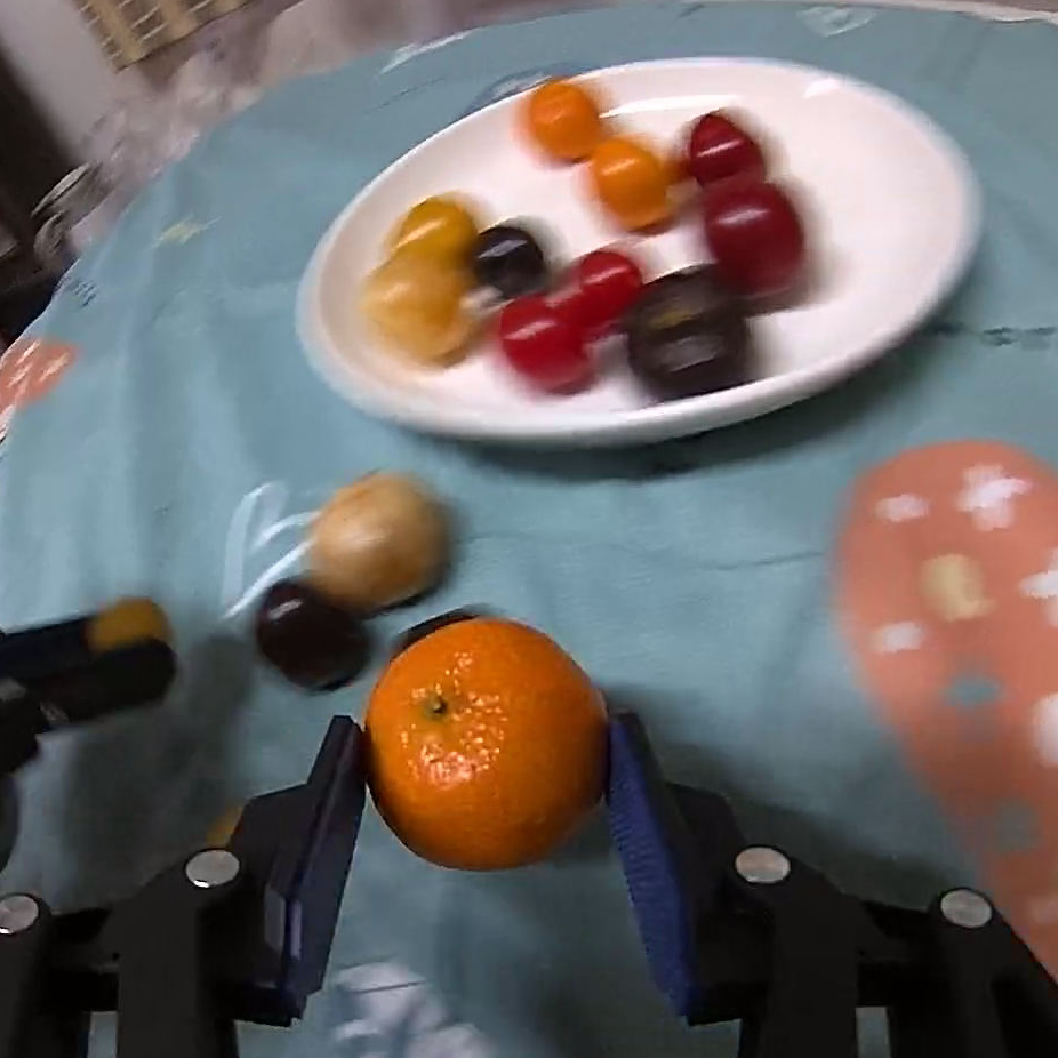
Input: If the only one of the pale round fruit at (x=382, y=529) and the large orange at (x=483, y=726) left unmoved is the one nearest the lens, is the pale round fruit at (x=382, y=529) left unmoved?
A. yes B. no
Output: B
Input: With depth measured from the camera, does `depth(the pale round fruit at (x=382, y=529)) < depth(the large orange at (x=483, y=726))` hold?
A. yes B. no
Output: B
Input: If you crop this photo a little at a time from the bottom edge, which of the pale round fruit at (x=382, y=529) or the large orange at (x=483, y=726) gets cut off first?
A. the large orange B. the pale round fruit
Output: A
